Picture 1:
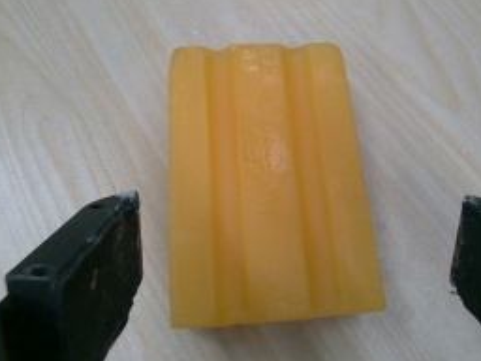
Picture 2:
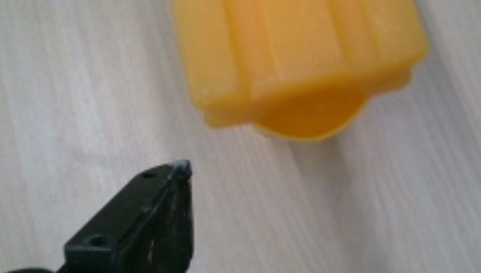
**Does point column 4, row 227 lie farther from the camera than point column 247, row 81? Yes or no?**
yes

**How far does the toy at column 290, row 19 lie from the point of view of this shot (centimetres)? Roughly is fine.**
13

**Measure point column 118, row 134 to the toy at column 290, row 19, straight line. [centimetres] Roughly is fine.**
12

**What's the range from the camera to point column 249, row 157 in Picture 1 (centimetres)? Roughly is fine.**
15

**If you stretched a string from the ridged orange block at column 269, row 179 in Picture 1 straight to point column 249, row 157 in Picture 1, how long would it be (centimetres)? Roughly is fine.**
1

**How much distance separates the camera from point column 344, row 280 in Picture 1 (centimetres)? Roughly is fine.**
14

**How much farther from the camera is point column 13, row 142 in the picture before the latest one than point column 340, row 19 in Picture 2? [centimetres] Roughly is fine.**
5

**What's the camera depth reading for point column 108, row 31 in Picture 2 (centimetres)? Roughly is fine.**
24

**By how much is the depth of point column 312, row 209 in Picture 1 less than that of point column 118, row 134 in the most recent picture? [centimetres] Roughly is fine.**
8

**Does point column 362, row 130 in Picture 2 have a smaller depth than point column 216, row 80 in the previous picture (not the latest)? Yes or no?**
no

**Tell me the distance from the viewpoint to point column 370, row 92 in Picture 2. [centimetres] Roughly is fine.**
14

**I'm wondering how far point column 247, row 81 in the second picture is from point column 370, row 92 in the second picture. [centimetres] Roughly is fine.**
4

